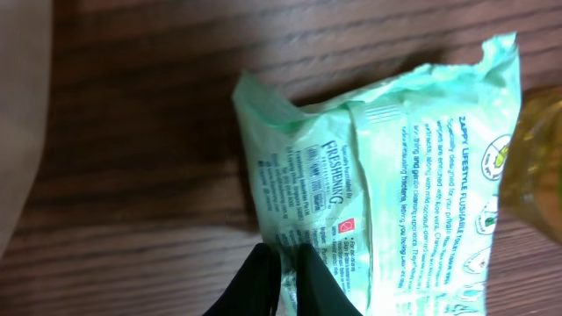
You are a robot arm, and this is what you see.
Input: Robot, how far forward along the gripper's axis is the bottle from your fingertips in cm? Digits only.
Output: 2.6
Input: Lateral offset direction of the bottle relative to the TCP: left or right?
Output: right
